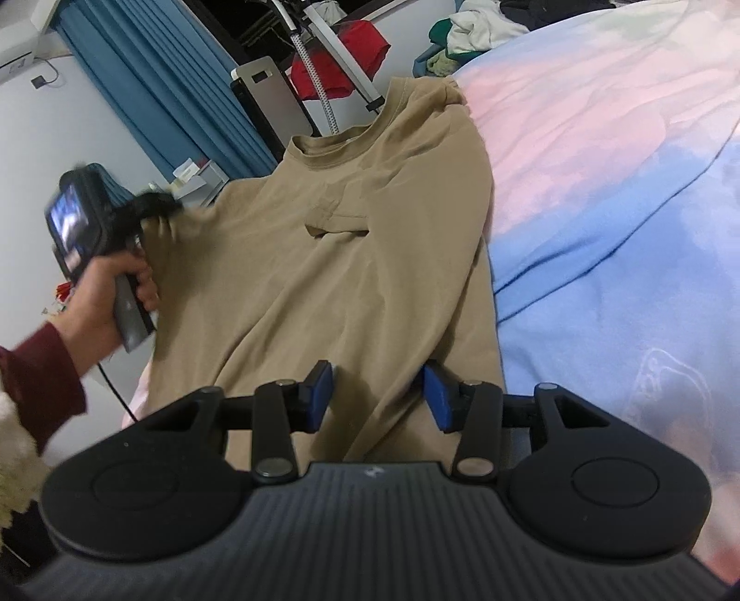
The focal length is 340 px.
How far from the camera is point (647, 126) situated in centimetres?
17.2

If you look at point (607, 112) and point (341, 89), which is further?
point (341, 89)

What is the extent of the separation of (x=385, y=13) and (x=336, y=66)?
0.49 m

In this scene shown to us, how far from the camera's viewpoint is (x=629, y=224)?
0.14 meters

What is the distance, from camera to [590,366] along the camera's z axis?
0.12m

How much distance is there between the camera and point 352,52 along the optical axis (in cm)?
103.4

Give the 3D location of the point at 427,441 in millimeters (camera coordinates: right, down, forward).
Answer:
(20, 59, 123)

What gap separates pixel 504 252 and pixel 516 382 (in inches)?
2.99

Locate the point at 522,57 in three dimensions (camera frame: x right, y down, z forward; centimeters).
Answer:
(18.9, -30.0, 34.0)

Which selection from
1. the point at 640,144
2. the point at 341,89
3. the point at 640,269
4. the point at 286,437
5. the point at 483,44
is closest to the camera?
the point at 286,437

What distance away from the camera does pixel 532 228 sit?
0.592ft

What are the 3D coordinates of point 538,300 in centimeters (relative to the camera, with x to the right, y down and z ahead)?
(7.9, 0.5, 15.6)

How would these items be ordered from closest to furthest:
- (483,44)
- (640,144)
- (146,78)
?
(640,144), (483,44), (146,78)

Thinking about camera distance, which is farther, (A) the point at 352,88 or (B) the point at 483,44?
(A) the point at 352,88

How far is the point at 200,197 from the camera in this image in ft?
5.40

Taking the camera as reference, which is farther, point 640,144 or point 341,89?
point 341,89

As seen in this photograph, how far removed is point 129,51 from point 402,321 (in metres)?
2.36

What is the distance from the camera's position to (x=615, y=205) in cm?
15.2

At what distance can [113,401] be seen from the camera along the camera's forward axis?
112.2 cm

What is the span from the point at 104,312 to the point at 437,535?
0.32 m

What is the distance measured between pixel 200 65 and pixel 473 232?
201.2 centimetres

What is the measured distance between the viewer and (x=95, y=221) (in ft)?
0.76
